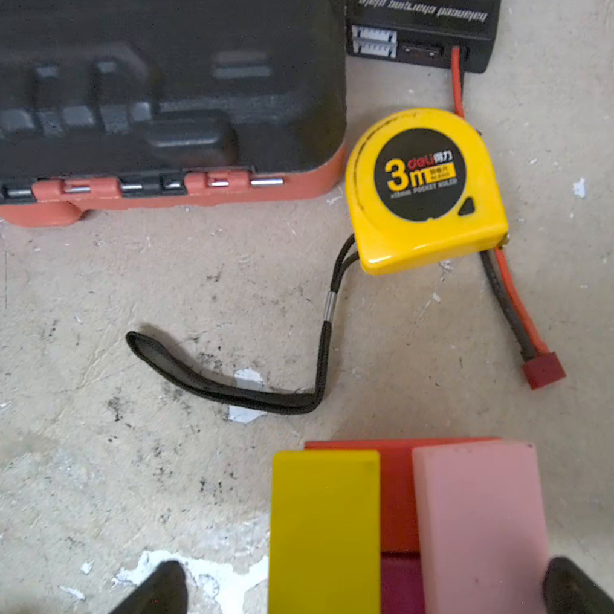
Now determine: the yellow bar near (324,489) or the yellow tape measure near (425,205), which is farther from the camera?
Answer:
yellow tape measure
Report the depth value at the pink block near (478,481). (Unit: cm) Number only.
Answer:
10.3
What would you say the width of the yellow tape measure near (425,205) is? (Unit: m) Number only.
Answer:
0.056
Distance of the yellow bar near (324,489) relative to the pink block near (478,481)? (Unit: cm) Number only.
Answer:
3.9
